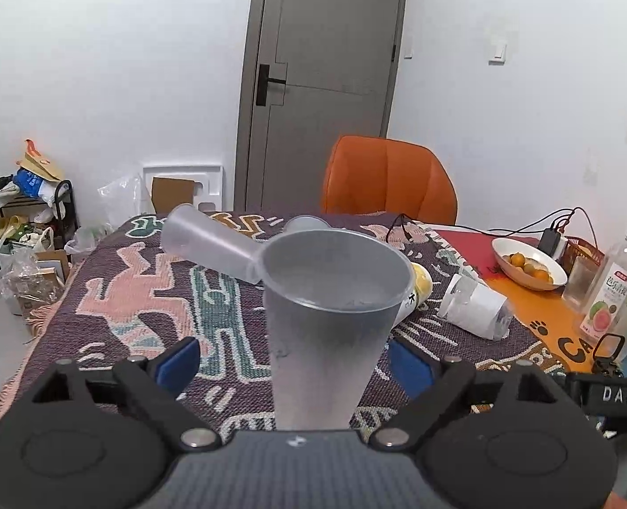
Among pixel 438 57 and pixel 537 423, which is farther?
pixel 438 57

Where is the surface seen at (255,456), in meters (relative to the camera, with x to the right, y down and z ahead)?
(-0.010, 0.038, 0.052)

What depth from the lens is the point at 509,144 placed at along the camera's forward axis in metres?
0.99

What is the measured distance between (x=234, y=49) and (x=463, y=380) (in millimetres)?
1774

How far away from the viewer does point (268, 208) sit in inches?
74.18

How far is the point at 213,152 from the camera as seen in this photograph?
5.442 ft

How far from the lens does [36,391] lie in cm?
6.1

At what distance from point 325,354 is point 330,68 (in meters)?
1.77

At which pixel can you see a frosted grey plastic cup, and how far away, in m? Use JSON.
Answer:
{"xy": [321, 321], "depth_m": 0.141}

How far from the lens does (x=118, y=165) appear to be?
1.52 m

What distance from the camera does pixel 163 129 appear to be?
1.51 meters

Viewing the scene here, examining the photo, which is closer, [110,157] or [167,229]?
[167,229]

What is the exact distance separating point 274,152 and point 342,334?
1711mm

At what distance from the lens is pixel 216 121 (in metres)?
1.58

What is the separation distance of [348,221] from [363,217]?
0.175 feet

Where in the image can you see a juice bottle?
(614, 291)

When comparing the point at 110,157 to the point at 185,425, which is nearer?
the point at 185,425

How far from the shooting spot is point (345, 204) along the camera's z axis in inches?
35.23

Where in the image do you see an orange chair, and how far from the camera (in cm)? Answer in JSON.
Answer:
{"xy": [388, 175], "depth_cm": 98.9}

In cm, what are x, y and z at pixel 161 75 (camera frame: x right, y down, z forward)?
(-76.1, -92.2, 137.6)
